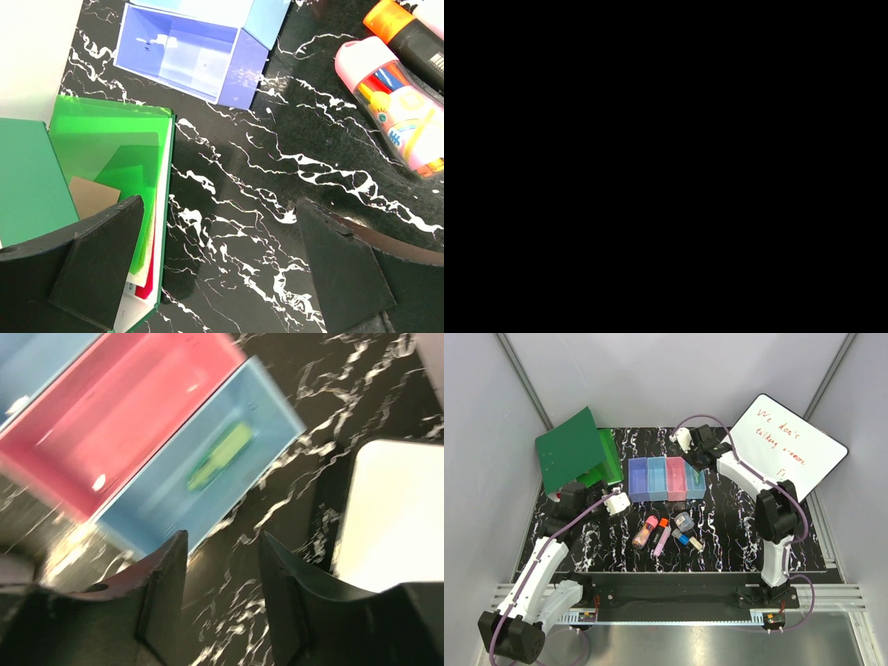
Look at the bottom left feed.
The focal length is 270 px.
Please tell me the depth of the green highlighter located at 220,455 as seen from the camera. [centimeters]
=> 26.9cm
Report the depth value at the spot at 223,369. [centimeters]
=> 22.4cm
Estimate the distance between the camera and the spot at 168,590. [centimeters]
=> 10.1cm
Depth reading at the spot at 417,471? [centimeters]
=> 29.2cm
